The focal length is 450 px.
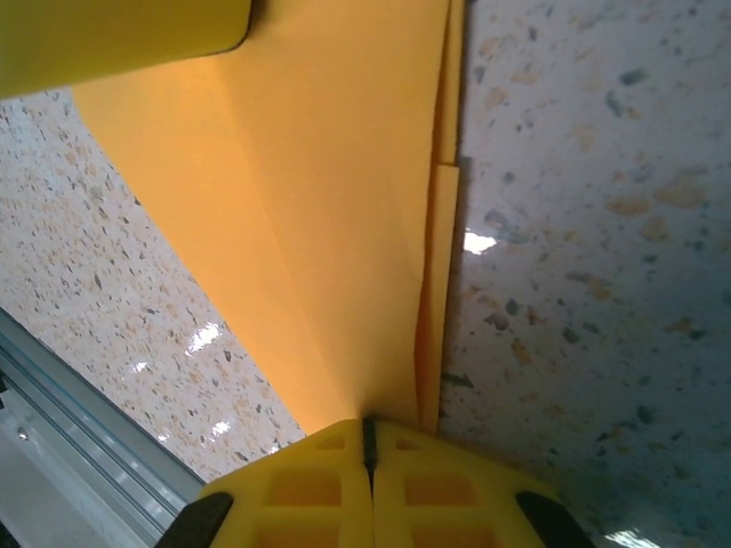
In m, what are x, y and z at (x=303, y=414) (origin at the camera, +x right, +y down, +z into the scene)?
(-0.015, 0.032, 0.104)

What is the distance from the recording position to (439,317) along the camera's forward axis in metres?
0.072

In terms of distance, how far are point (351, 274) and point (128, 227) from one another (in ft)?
0.250

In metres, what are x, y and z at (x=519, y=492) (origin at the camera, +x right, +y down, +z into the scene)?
(0.021, 0.030, 0.063)

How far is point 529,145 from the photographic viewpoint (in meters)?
0.055

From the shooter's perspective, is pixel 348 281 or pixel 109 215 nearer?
pixel 348 281

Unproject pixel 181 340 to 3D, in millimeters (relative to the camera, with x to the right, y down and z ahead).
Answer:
(-53, 18, 128)

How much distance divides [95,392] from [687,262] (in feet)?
0.724

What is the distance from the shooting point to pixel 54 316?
18.3 cm

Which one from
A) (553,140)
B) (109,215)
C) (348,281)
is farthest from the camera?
(109,215)

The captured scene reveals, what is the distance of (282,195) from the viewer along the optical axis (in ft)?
0.260

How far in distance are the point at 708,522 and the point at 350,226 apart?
0.217 ft

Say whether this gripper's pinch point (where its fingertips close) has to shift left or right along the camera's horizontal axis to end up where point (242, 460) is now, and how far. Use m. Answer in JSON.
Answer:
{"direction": "left", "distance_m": 0.039}

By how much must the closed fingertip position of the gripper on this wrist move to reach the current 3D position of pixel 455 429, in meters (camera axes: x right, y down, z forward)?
(0.015, -0.007, -0.012)

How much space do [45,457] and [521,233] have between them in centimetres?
35.2

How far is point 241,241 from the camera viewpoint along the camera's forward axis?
3.60 inches

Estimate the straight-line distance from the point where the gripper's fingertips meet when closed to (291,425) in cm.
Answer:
2.8

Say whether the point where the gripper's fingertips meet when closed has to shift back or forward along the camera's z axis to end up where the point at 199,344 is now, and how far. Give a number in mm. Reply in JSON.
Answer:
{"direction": "forward", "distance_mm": 29}

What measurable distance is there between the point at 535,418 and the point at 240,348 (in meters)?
0.071

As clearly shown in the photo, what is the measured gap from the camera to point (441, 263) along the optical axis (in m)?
0.068

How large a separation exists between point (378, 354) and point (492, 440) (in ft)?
0.081

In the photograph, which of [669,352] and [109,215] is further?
[109,215]

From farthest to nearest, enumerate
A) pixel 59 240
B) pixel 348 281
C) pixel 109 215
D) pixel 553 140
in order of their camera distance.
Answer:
1. pixel 59 240
2. pixel 109 215
3. pixel 348 281
4. pixel 553 140

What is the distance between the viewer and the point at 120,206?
0.118 m

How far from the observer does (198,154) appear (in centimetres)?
8.9

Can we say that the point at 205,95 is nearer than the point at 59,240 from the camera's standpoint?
Yes

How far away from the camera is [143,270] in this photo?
124 mm
